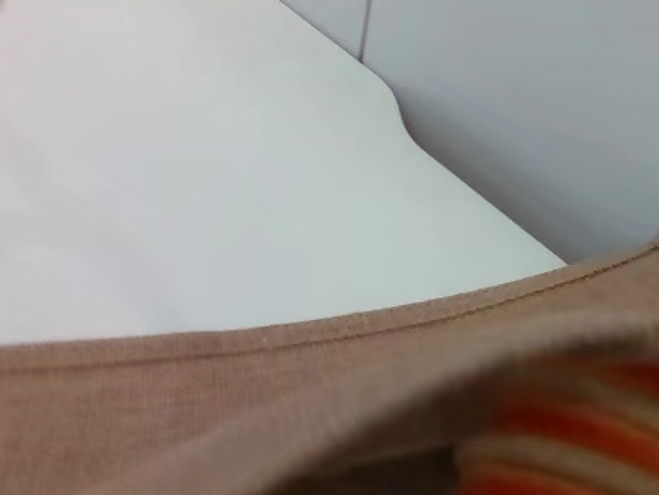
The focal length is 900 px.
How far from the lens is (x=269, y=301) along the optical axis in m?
0.390

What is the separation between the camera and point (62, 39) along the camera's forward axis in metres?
0.512

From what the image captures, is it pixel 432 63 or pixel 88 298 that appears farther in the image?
pixel 432 63

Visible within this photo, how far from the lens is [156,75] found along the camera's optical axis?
49.8 centimetres

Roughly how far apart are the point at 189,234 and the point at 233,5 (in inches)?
7.99

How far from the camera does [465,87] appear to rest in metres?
0.467

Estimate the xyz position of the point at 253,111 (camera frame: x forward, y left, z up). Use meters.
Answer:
(0.484, 0.041, 0.073)

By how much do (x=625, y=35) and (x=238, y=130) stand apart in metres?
0.198

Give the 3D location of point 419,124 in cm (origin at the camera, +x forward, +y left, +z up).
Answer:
(51.1, -5.1, 7.0)

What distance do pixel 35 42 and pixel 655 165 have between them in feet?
1.097

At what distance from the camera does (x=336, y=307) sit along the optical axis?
15.40 inches

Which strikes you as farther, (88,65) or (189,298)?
(88,65)

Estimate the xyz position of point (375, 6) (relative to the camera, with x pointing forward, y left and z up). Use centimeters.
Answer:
(49.8, -2.6, 13.3)

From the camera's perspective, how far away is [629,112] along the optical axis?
389 millimetres

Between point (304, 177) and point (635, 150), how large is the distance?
158mm

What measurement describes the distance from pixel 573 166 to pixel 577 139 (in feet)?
0.049

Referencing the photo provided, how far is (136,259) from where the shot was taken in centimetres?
40.0

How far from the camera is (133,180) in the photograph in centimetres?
43.6

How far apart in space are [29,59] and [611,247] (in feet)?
1.053

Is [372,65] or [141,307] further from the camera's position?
[372,65]

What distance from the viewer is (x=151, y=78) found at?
496mm
